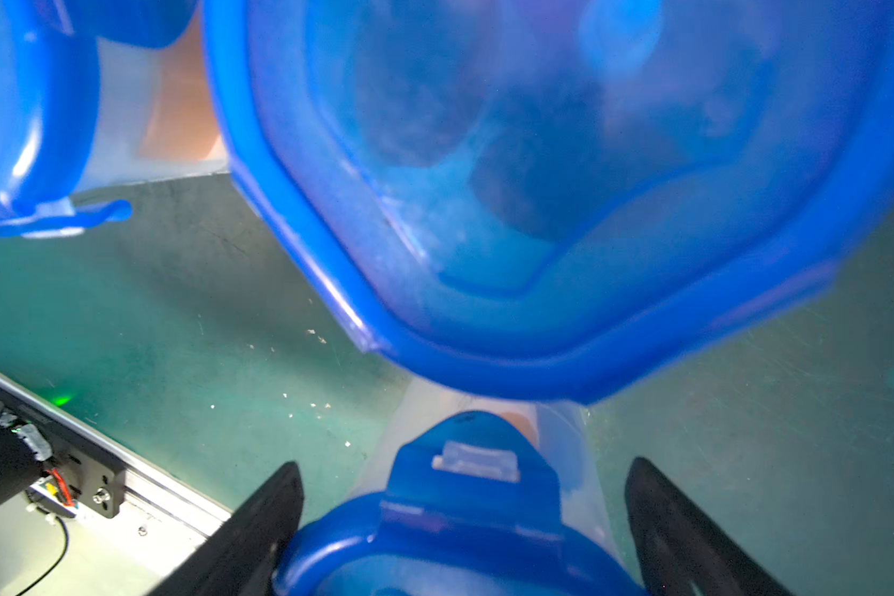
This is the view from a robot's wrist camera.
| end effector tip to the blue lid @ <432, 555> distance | 3 cm. |
